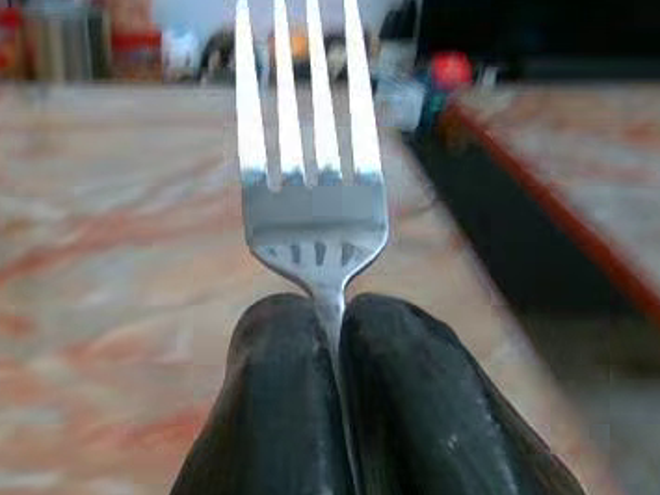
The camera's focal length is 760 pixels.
Input: camera to point (201, 464) distance pls
Reply in plain English.
Output: Looks like 3 inches.
Input: What's the range from the camera to point (149, 438)? Reply in plain English.
Output: It's roughly 12 inches from the lens.
Input: Tell me if point (294, 153) is nearer to the camera than 8 inches. Answer yes or no.
Output: Yes
Input: Tell me the distance between the camera and the silver fork located at (315, 214). Reply in plain English.
Output: Roughly 5 inches from the viewpoint.
Input: Give me the direct distance from the silver fork located at (315, 214) to point (149, 438). Reply in plain English.
Output: Close to 9 inches.
Input: Give an estimate of the distance between point (419, 185) and point (105, 468). Reply in plain English.
Output: Straight line: 15 inches.
Input: Say the depth of point (36, 328). Reply in plain English.
Output: About 15 inches.
Input: depth from camera for point (419, 185)
Reply in plain English.
Output: It's roughly 24 inches from the lens.
